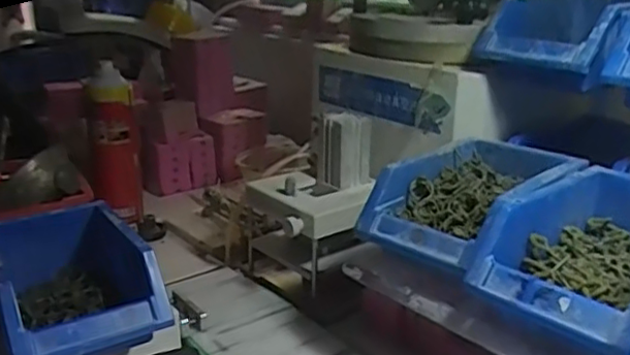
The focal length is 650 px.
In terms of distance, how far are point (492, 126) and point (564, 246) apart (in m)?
0.19

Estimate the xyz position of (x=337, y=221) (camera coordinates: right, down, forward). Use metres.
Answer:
(0.023, 0.045, 0.669)

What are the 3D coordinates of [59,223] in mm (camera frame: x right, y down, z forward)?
(-244, 44, 620)

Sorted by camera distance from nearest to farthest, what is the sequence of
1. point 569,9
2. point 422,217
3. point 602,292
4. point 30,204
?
1. point 602,292
2. point 422,217
3. point 569,9
4. point 30,204

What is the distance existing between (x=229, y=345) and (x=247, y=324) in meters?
0.03

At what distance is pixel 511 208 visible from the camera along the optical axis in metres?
0.47

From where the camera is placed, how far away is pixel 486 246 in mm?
466

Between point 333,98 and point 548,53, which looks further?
point 333,98

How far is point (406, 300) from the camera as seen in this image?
0.51 m

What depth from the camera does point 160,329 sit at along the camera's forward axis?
0.55 metres

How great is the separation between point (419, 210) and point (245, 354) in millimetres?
211

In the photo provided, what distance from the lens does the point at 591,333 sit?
405 millimetres

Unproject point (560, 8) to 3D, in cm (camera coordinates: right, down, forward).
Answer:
(25.9, -17.8, 68.7)

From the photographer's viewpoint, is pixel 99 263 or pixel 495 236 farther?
pixel 99 263

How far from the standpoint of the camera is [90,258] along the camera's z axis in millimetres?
628

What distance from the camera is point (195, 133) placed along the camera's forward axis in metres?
1.10

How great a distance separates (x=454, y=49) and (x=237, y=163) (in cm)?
51.0

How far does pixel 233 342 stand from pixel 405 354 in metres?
0.17

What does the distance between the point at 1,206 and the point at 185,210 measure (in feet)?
0.97

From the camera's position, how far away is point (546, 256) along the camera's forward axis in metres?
0.49

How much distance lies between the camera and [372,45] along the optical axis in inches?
30.43

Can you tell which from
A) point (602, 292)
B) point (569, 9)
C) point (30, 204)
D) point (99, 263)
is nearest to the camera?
point (602, 292)
